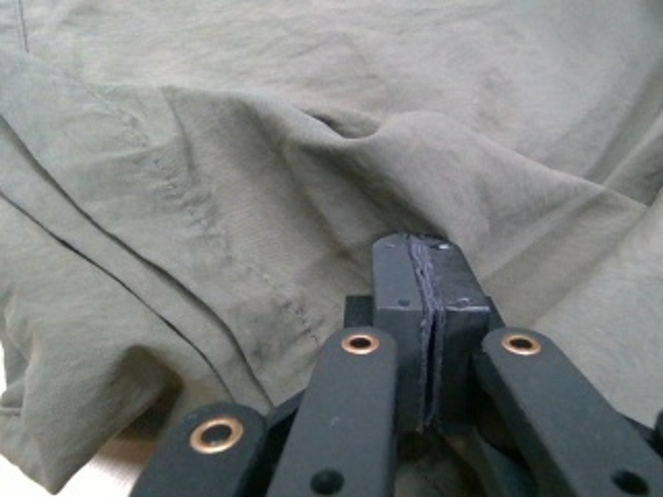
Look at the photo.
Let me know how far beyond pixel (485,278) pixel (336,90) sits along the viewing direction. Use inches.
1.4

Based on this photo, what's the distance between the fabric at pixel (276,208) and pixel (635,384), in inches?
4.1

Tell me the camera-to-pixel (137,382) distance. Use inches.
4.0

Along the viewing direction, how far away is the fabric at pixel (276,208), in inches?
5.1

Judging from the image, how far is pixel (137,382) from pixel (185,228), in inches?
1.6

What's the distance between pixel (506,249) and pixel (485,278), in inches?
0.4

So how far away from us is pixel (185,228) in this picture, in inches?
4.9

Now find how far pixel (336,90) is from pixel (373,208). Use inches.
2.4

